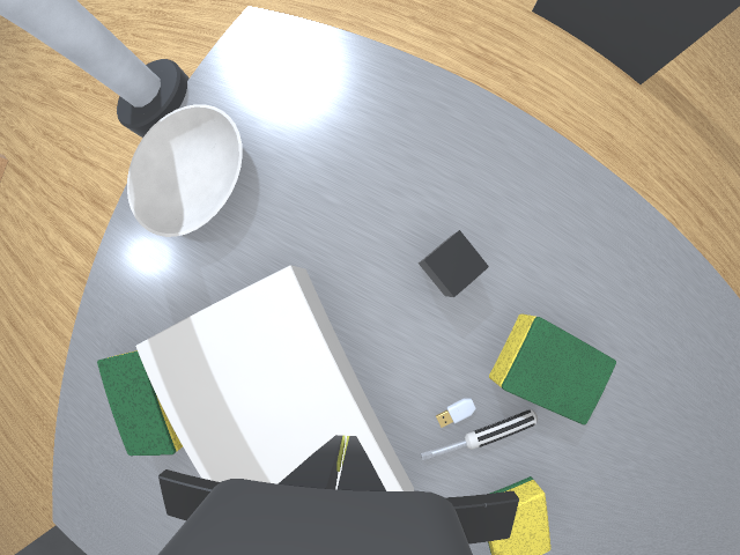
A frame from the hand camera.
For this image, determine the depth of the cube located at <453, 265>. I need it in inches. Tell me briefly.
Answer: Depth: 9.8 in.
What's the camera depth reading for the bowl located at <184, 170>? I need it in inches. Answer in a sentence.
Answer: The depth is 11.3 in.
How far does the point at <675, 241> lie from the point of view of this shot? I need it in inches. Answer in a sentence.
Answer: It's 11.0 in away.
depth of the screwdriver located at <488, 434>
I need it in inches. Tell me briefly.
Answer: 10.4 in from the camera.
Tell me whether the box located at <264, 385> is closer to the camera than the USB stick located at <456, 412>. (yes/no)
Answer: yes
